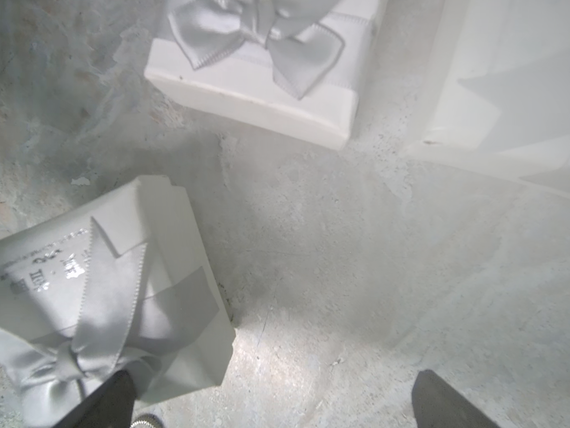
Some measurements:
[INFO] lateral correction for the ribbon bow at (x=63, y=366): left 7.1 cm
